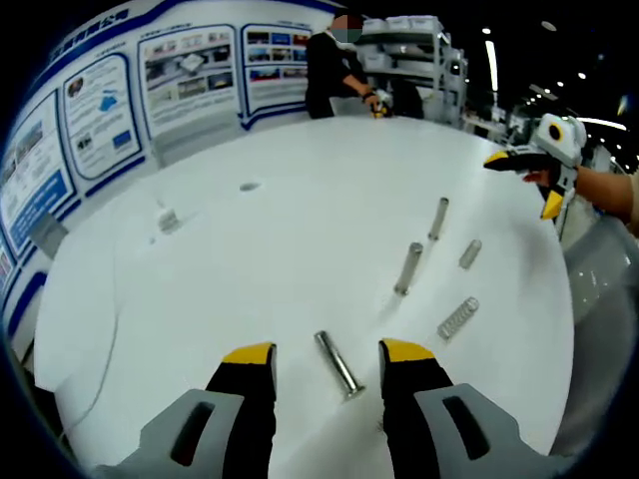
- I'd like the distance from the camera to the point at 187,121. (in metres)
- approximately 1.359 m
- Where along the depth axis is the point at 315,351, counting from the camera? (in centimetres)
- approximately 15.4 cm
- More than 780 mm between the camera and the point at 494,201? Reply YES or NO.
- NO
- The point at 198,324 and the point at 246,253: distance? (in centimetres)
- approximately 10.3 cm
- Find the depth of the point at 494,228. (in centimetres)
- approximately 26.7 cm
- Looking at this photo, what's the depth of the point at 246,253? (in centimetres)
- approximately 24.3 cm
